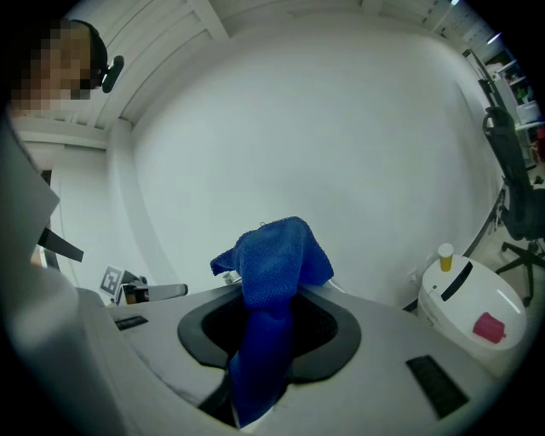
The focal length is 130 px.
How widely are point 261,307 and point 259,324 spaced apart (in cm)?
1.3

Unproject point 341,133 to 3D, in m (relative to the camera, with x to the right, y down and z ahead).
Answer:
(0.488, -0.622, 0.762)

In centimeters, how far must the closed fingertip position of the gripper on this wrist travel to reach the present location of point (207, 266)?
115.6

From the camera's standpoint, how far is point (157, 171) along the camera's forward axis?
40.70 inches

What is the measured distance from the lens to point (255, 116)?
83.9cm

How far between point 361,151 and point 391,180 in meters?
0.32

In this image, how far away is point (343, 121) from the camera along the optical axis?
74.5cm

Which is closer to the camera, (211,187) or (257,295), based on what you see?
(257,295)

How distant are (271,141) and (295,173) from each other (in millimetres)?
294

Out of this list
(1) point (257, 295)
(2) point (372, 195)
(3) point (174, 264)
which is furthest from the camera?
(3) point (174, 264)

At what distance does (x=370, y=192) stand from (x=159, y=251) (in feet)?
6.67

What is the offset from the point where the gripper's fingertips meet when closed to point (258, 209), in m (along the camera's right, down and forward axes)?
(-0.098, -0.123, 0.810)

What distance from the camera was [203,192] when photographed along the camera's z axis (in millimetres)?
969

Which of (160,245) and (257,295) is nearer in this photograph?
(257,295)

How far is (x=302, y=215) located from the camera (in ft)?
2.87

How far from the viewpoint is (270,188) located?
0.89m

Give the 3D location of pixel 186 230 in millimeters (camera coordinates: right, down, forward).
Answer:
(-787, 96, 1036)

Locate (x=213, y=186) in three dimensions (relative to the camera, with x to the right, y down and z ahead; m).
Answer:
(-0.473, -0.260, 0.950)

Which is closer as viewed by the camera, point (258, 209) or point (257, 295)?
point (257, 295)

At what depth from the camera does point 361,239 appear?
32.48 inches

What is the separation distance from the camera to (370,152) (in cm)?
74.5

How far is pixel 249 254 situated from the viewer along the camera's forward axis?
9.5 cm

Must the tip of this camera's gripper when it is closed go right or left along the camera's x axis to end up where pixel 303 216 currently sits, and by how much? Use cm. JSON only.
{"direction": "right", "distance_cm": 21.7}

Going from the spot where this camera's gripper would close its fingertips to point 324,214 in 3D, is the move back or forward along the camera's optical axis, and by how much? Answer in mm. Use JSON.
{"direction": "forward", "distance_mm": 741}

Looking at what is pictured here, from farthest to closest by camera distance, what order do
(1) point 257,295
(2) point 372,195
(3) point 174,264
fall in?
(3) point 174,264
(2) point 372,195
(1) point 257,295

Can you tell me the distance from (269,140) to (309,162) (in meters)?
0.33

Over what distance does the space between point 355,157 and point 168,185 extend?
162.1cm
